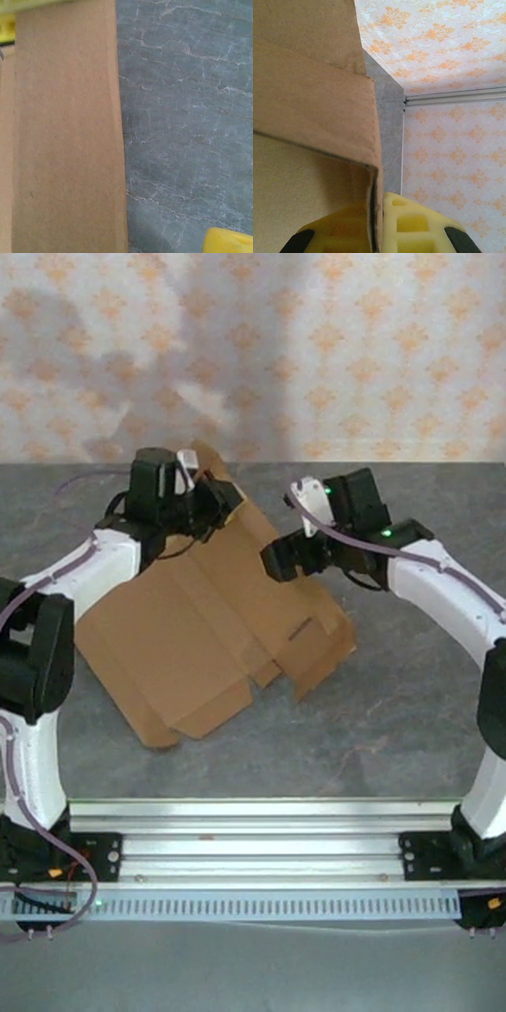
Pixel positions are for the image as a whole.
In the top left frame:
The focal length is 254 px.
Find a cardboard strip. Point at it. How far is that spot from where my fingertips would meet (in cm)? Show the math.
Where the fingertips would meet: at (94, 239), depth ≈ 9.3 cm
Cardboard strip: at (65, 153), depth ≈ 10.1 cm
Ahead = object depth - fingertip depth = 10.1 - 9.3 = 0.8 cm
Right of the fingertips ≈ -1.1 cm
Down from the fingertips ≈ -3.1 cm
Straight-line distance = sqrt(ahead^2 + right^2 + down^2) = sqrt(0.8^2 + (-1.1)^2 + (-3.1)^2) = 3.4 cm
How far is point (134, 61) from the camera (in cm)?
32.1
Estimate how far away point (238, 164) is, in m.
0.256
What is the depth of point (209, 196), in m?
0.250
